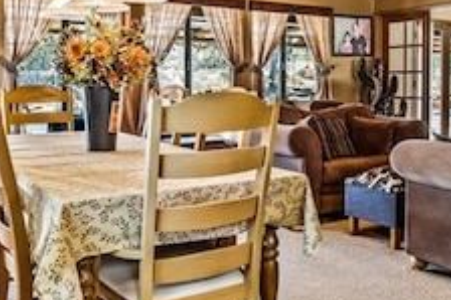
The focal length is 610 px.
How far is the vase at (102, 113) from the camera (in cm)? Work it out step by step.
Opposite edges: (99, 84), (100, 152)
Physical size ~ 34.2 cm
Apparent size = sqrt((100 - 99)**2 + (152 - 84)**2) = 68 px
Depth = focal length * physical size / apparent size = 610 * 34.2 / 68 = 306.8 cm
